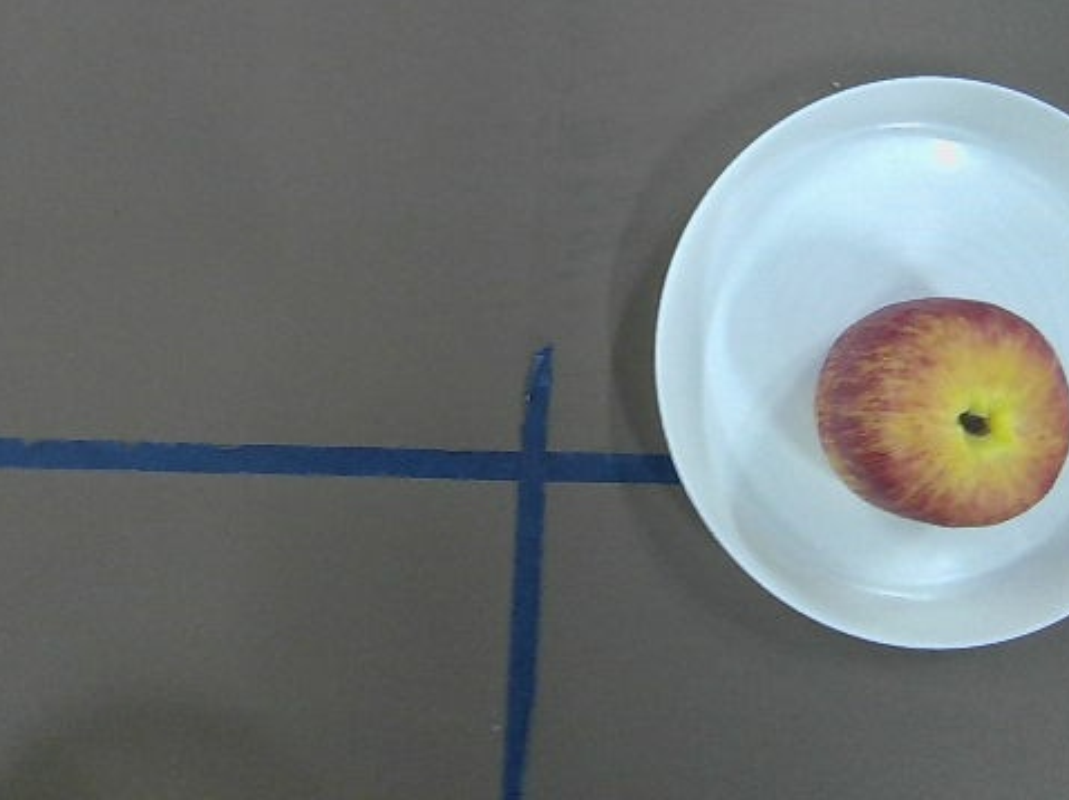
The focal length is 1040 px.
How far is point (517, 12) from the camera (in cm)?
35.9
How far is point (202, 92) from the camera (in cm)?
35.2
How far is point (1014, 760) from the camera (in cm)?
34.4
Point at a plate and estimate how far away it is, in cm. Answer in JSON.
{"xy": [911, 186], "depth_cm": 35.3}
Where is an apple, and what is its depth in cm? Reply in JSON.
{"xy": [944, 396], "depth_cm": 29.3}
